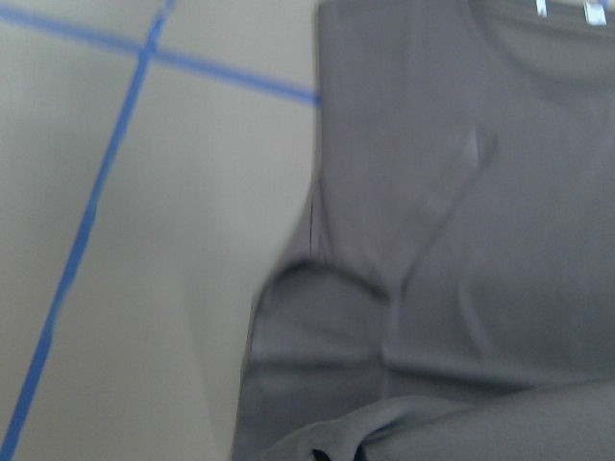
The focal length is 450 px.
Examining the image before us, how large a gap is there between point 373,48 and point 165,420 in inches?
13.82

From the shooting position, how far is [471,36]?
411 mm

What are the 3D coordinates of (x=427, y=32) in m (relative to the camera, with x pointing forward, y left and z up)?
(0.408, -0.109, 0.184)

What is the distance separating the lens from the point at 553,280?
0.372m

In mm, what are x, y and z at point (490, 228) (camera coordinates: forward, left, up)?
(376, -154, 4)

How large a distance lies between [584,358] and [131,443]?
357 millimetres

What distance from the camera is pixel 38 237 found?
1.123 feet

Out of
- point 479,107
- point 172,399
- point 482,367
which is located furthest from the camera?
point 479,107

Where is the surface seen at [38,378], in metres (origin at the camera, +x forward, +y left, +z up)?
(0.324, 0.196, -0.106)

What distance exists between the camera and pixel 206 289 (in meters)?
0.347

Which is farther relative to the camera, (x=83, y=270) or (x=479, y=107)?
(x=479, y=107)

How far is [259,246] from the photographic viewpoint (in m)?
0.358

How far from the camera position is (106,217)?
0.351m

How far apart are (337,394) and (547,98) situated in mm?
320

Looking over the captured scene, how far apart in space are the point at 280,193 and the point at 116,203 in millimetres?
129

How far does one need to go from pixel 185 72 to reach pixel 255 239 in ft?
0.513

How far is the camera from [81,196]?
0.352 m

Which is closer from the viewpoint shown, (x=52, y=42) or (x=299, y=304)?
(x=299, y=304)

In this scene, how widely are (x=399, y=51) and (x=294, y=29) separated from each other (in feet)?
0.315

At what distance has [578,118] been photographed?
1.326 feet

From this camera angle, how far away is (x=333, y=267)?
35.9 centimetres

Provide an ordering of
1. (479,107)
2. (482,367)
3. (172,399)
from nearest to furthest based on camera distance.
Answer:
(172,399) → (482,367) → (479,107)
